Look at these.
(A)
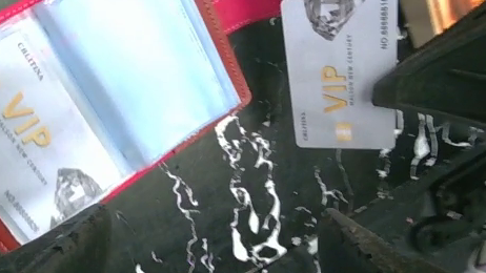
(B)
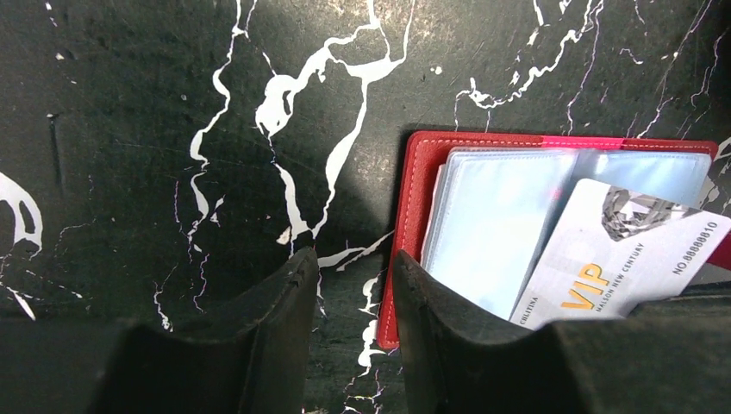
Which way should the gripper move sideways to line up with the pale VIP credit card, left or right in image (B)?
right
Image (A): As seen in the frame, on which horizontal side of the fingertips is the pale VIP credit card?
right
